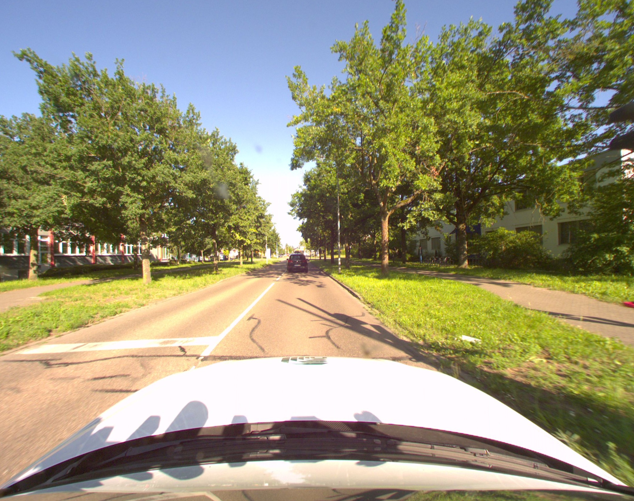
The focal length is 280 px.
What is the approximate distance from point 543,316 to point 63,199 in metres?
15.2

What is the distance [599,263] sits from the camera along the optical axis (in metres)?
14.0

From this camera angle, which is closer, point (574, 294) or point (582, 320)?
point (582, 320)

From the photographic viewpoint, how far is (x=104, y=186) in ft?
35.9

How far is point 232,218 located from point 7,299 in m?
16.1

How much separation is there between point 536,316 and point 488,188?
17.0 m

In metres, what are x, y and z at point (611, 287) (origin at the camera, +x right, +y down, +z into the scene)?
(9.66, 1.20, 9.88)

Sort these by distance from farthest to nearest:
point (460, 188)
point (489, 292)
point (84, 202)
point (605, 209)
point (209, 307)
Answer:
1. point (460, 188)
2. point (605, 209)
3. point (84, 202)
4. point (489, 292)
5. point (209, 307)

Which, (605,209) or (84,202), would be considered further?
(605,209)

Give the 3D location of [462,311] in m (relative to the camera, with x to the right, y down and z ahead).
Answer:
(3.32, 1.39, 6.68)

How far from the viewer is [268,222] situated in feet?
133

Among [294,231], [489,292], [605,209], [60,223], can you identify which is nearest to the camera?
[489,292]

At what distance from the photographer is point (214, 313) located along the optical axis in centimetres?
741

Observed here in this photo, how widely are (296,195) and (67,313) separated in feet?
57.0

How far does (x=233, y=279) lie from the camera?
19.8 metres

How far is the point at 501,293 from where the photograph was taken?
33.8 ft

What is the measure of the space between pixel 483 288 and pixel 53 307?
15339mm

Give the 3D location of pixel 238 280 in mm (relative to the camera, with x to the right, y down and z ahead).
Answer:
(-5556, 2028, 19244)

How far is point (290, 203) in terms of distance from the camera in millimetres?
27121

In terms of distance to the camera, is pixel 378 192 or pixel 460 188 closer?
pixel 378 192

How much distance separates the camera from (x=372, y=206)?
26.9 m

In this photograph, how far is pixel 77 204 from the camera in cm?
1166

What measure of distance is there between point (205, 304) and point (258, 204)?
30821mm
